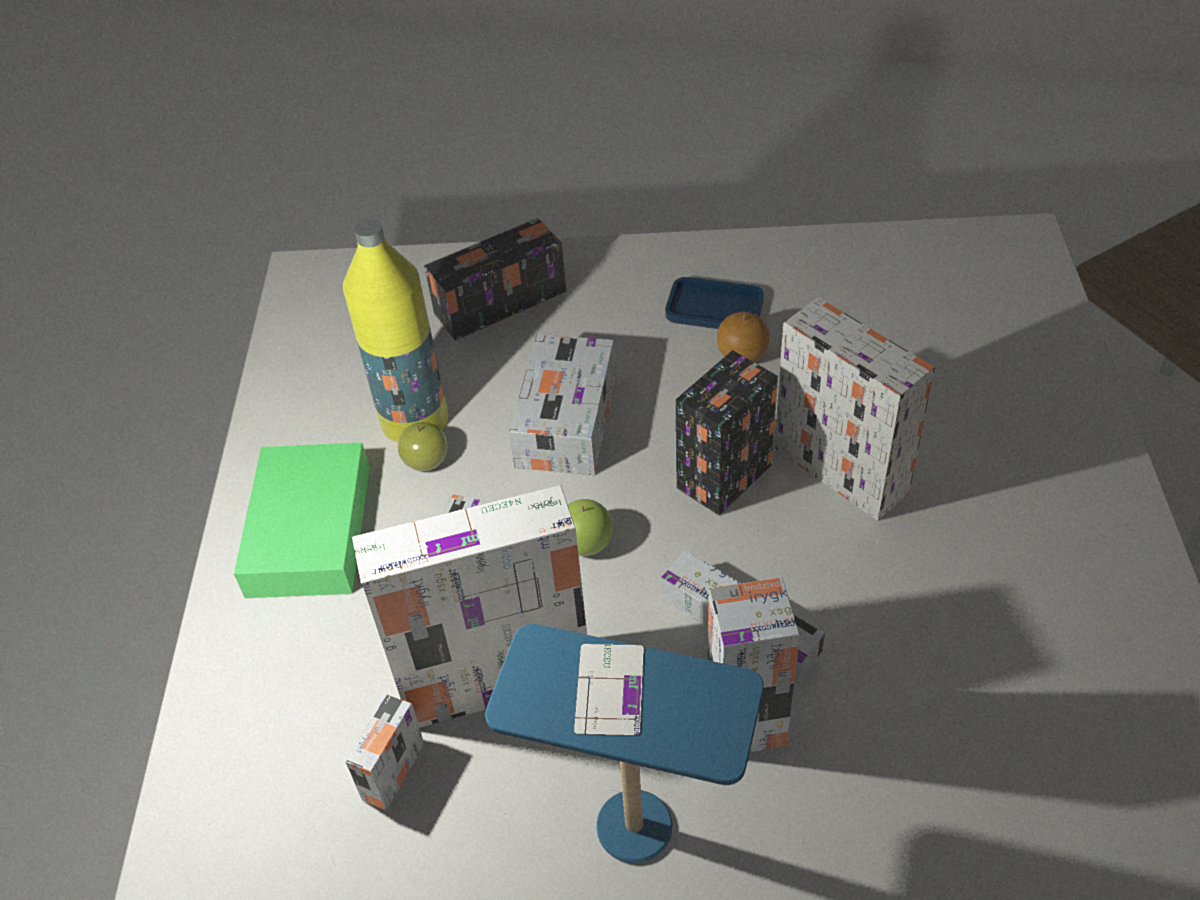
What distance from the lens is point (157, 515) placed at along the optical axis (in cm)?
258.5

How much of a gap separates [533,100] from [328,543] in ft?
7.570

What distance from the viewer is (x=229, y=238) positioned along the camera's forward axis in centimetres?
316.2

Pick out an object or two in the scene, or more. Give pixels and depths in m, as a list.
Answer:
- bottle (393,334): 1.461 m

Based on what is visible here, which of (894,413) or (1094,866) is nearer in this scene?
(1094,866)

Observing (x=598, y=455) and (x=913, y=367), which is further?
(x=598, y=455)

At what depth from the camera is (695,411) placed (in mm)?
1401

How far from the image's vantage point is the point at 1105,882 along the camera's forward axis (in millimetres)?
1192

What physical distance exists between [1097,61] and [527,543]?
2848 mm

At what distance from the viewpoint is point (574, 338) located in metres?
1.616

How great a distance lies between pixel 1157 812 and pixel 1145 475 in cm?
43.5

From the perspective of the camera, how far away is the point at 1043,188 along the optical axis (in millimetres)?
3121

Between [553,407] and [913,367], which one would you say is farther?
[553,407]

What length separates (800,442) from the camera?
1.514 m

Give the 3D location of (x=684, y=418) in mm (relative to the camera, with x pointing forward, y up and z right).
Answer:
(1426, 35, 95)

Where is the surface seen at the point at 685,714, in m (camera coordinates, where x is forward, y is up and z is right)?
(1.052, -0.219, 0.071)

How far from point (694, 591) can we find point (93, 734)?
4.519 ft

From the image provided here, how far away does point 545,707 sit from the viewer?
1063mm
